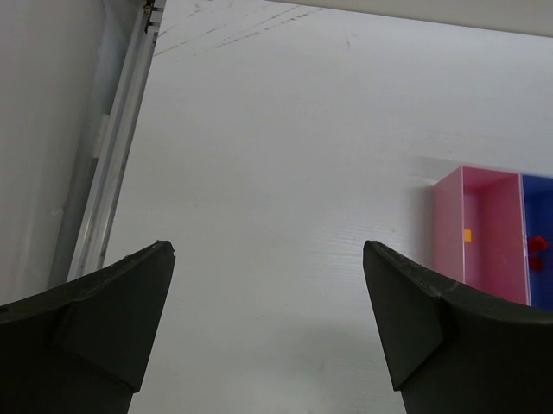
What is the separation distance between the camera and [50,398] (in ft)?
0.24

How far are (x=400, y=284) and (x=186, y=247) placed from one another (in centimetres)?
36.3

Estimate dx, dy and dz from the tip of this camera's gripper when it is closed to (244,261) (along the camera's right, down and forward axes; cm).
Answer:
(-3.7, 4.7, 28.0)

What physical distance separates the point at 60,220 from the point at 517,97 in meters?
0.70

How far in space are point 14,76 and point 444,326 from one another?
0.45 metres

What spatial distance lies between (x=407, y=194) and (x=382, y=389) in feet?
0.82

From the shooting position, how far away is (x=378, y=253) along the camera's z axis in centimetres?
12.7

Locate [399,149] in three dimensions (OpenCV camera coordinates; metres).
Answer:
(0.173, -0.089, 0.483)

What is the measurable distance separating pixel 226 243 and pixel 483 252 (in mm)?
338

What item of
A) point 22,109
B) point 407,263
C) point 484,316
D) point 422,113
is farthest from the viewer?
point 422,113

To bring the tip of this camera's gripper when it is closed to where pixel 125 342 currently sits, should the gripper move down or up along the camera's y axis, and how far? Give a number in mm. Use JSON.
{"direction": "down", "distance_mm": 25}

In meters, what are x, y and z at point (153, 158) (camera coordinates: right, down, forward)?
(-0.171, -0.073, 0.460)

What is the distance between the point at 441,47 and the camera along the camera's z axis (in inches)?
21.01

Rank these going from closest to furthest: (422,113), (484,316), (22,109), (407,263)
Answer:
(484,316), (407,263), (22,109), (422,113)

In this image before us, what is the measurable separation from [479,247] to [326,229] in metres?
0.21

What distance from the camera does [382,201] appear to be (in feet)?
1.51

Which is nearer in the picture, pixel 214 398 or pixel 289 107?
pixel 214 398

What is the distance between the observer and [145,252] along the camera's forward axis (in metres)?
0.13

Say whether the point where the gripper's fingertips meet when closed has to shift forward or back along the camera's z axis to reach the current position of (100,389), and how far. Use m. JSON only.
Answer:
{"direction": "back", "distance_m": 0.059}

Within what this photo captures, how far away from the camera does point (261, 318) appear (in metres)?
0.41

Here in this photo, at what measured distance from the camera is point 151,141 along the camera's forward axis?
1.529 feet

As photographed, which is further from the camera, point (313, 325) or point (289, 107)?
point (289, 107)

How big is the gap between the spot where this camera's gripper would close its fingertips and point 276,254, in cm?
28.7

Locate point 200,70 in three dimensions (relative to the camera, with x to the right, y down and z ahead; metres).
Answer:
(-0.116, -0.211, 0.501)

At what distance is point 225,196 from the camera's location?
1.478 ft

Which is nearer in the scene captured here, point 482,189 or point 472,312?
point 472,312

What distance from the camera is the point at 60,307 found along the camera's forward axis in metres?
0.08
